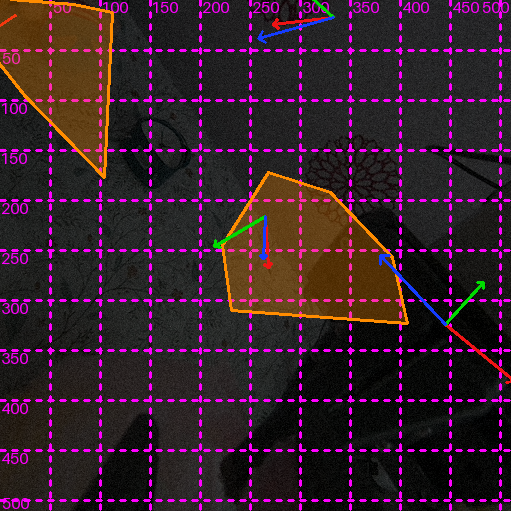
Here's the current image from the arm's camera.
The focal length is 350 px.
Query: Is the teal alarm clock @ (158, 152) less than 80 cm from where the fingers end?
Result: yep
